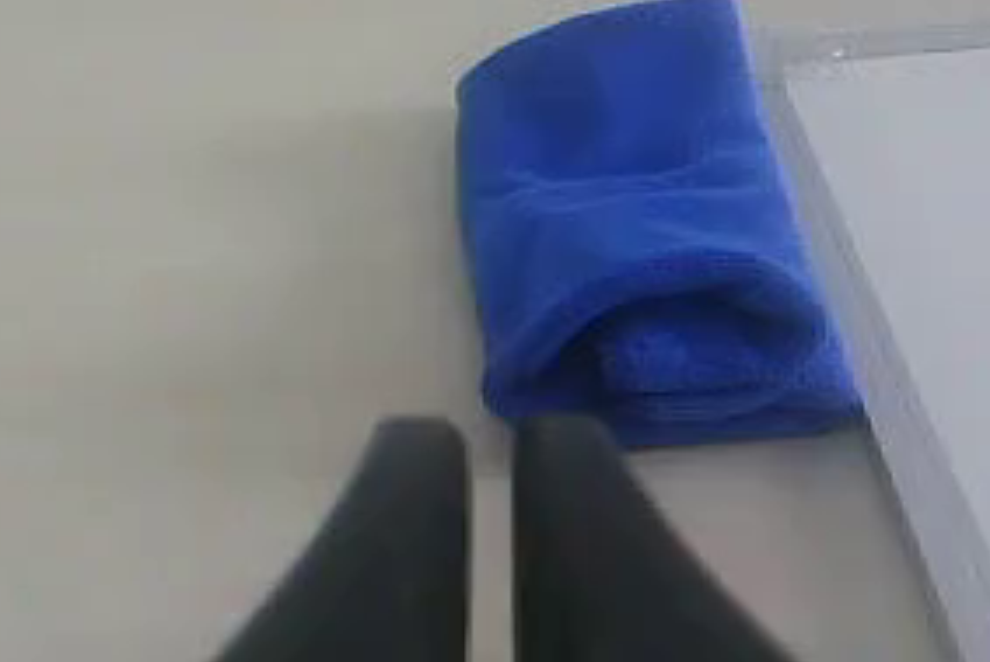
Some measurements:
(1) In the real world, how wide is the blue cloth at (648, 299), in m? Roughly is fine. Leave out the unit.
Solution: 0.08
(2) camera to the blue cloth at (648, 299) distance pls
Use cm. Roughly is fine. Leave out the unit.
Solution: 40
